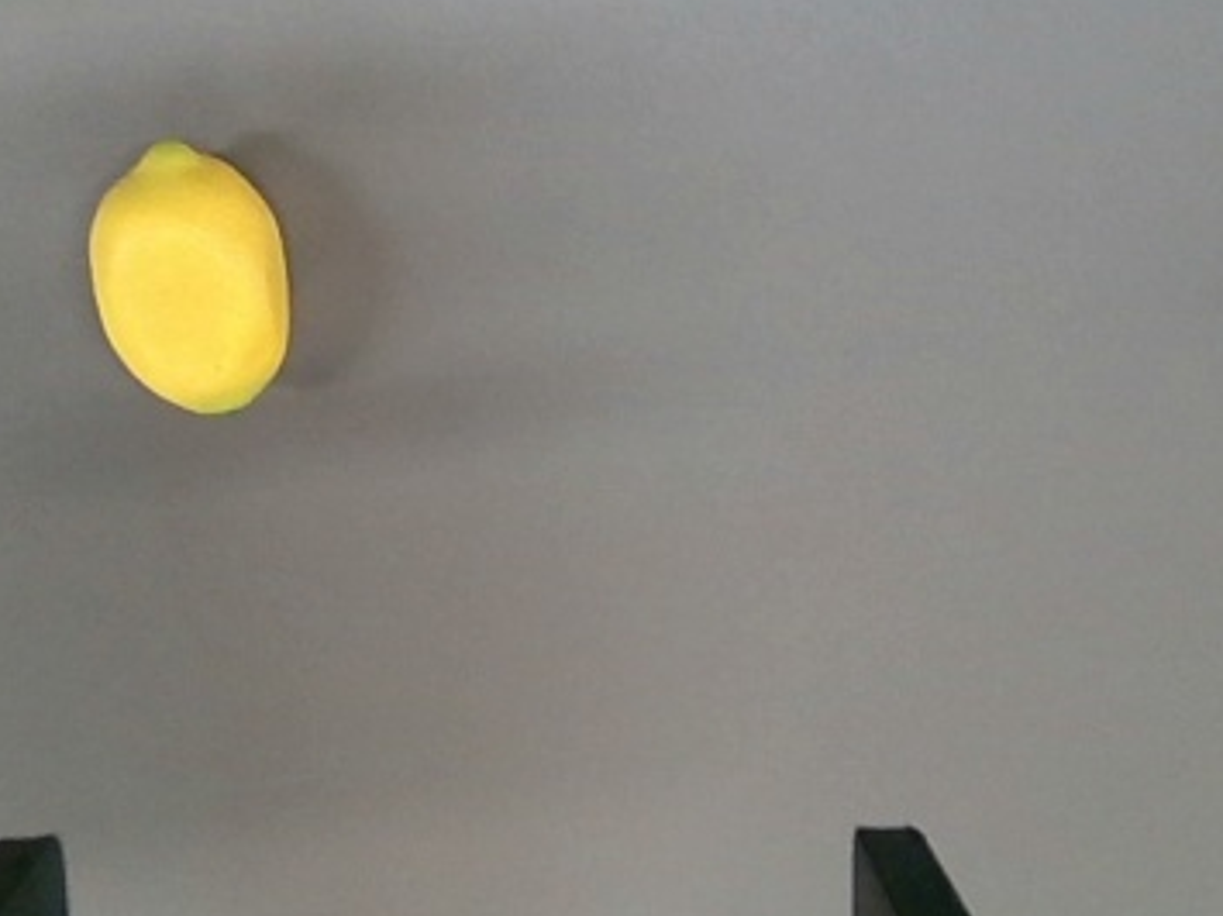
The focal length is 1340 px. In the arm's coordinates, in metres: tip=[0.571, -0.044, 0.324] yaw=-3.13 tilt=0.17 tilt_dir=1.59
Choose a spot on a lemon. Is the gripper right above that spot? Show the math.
Lemon: pixel (184, 242)
Where the gripper would land: (507, 277)
Offset right in the picture ≈ -0.099 m
Offset up in the picture ≈ 0.025 m
Picture right, in the arm's axes = (cos(yaw), sin(yaw)) = (cos(-3.13), sin(-3.13)) = (-1.000, -0.012)
Picture up, in the arm's axes = (-sin(yaw), cos(yaw)) = (0.012, -1.000)
Move = offset right · picture right + offset up · picture up = -0.099 · (-1.000, -0.012) + 0.025 · (0.012, -1.000) = (0.099, -0.024) m
New position = tip + move = (0.571, -0.044) + (0.099, -0.024) = (0.670, -0.068) m
Length of the move = √(0.099² + (-0.024)²) = 0.102 m
Lined up (within 0.02 m)? 0.102 ≥ 0.02, so no
